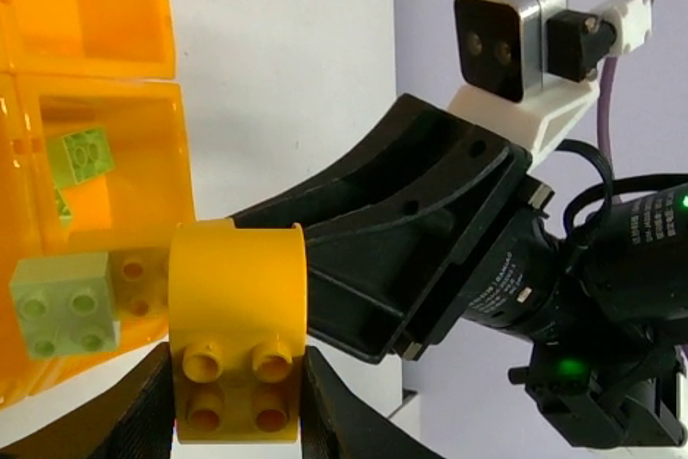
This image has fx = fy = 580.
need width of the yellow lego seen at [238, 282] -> 3.1 centimetres.
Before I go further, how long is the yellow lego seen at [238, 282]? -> 5.2 centimetres.
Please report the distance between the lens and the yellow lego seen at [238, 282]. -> 13.0 centimetres.
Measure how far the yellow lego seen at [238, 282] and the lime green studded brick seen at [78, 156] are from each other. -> 28.6 centimetres.
